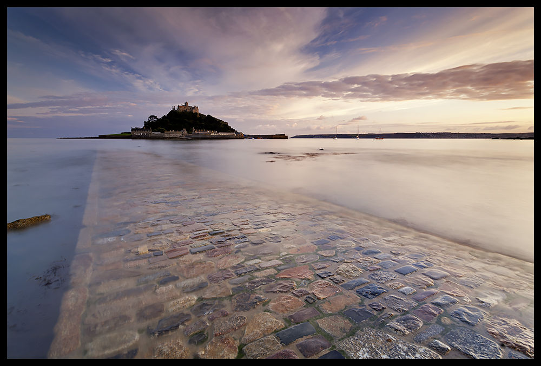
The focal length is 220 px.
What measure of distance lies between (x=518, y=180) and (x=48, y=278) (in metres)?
21.6

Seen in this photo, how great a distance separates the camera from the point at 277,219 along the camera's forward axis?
5754 mm

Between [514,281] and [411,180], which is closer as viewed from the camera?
[514,281]

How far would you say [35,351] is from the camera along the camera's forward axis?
6.82 feet

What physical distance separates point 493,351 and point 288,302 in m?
1.91

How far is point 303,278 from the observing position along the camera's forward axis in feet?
10.2

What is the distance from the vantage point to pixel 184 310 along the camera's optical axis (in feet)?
8.17

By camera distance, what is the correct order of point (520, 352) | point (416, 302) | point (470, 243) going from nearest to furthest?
point (520, 352), point (416, 302), point (470, 243)

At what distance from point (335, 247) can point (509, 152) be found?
53444mm

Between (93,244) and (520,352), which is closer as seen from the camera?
(520,352)

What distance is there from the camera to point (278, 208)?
22.4 feet

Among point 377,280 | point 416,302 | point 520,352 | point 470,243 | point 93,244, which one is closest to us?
point 520,352

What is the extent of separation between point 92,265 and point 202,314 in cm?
233

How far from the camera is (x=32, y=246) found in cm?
427

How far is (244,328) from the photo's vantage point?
87.5 inches

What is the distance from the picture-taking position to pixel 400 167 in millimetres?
19859

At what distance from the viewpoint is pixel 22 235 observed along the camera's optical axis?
4754mm

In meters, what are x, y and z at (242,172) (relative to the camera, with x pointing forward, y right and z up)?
(15.66, -1.98, 0.71)

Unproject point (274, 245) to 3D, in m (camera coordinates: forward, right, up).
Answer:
(4.15, 0.07, -1.18)

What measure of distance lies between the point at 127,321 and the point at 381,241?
14.6 feet

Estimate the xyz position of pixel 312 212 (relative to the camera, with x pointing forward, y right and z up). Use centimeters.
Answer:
(659, 125, -88)

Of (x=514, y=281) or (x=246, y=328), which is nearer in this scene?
(x=246, y=328)

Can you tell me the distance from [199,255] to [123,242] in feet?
5.66
